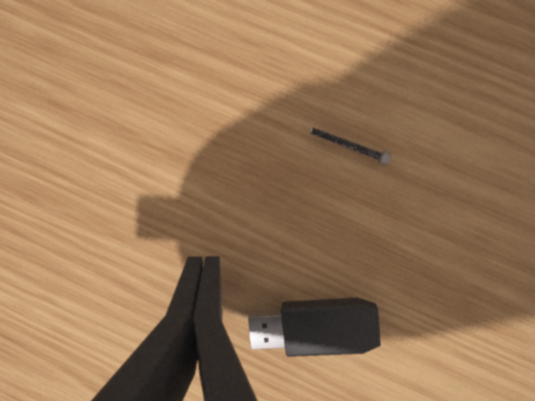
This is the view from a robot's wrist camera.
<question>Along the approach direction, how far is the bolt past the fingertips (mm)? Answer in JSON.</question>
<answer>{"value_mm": 9}</answer>
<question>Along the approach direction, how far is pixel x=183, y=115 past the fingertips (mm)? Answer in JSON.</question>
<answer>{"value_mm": 22}</answer>
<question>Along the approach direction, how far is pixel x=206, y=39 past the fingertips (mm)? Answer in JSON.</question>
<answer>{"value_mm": 28}</answer>
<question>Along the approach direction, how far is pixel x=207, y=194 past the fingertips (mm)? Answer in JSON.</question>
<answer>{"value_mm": 14}</answer>
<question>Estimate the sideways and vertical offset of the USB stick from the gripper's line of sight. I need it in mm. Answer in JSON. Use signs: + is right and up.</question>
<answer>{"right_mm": 38, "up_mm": -10}</answer>
